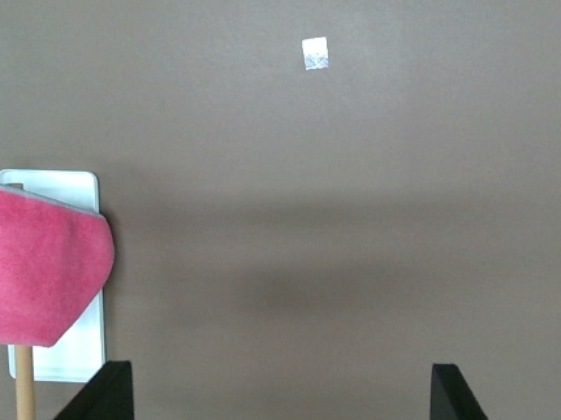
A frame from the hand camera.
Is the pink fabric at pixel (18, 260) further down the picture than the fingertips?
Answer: No.
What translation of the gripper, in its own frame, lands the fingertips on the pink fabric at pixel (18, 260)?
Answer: 9.8 inches left / 1.2 inches down / 10.6 inches forward.
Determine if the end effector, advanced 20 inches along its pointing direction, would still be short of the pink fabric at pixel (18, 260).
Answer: No.
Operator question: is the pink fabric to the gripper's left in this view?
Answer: Yes.
